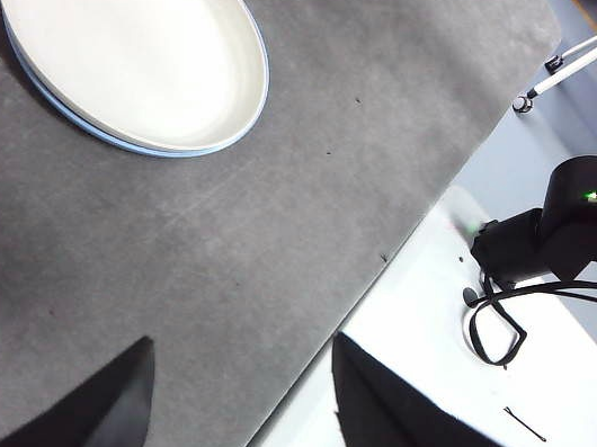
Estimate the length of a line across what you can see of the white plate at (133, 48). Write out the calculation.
True size ≈ 19.3 cm
Edge pixels: (17, 56), (267, 56)
Size in the image = 267 - 17 = 250 px
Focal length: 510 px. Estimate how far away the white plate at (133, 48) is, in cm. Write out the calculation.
Distance from the camera = focal length * true size / size in the image = 510 * 19.3 / 250 = 39.4 cm
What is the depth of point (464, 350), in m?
0.46
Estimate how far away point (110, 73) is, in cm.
37.2
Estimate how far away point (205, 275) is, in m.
0.36
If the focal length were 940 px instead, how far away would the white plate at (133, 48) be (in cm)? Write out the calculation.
Distance from the camera = focal length * true size / size in the image = 940 * 19.3 / 250 = 72.6 cm
